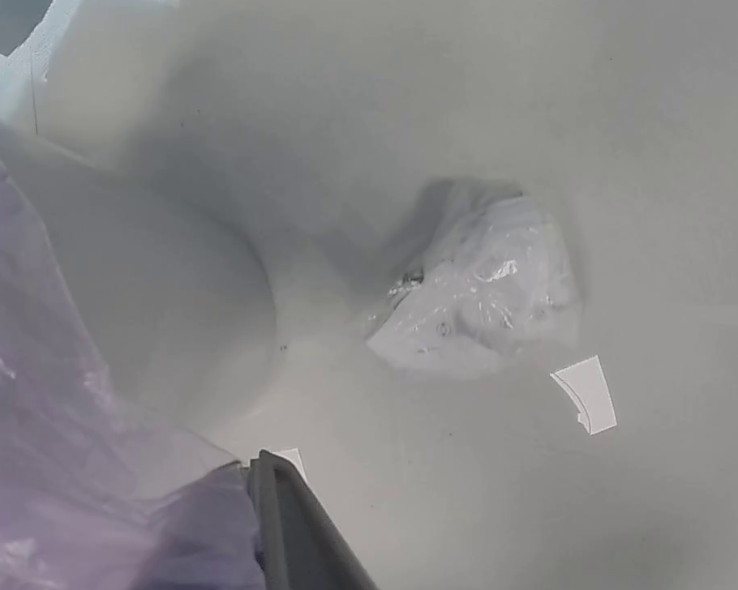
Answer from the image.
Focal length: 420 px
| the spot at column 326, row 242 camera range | 29.6 centimeters. |
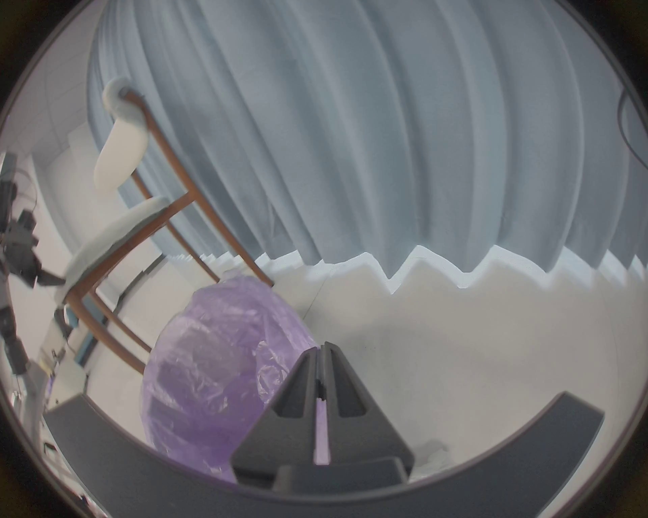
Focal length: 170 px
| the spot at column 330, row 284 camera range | 51.3 centimeters. |
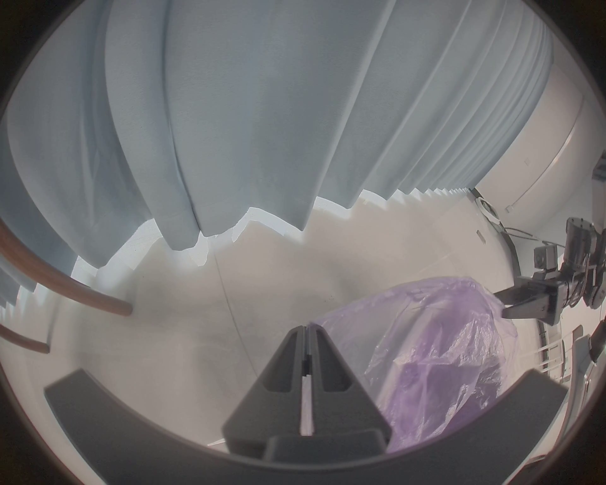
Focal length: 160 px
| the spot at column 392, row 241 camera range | 49.4 centimeters. |
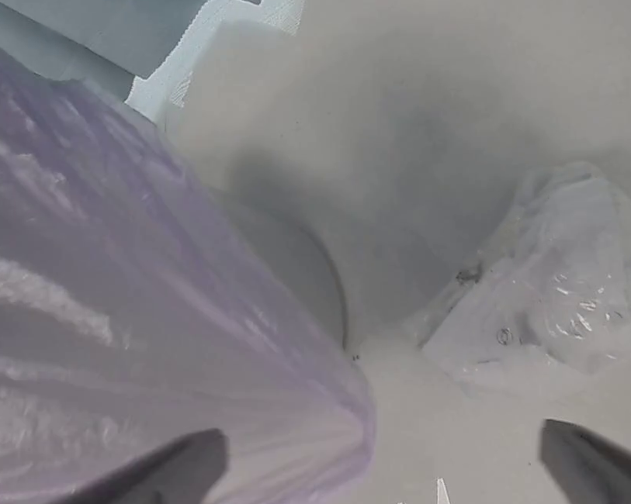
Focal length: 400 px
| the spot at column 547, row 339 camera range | 16.0 centimeters. |
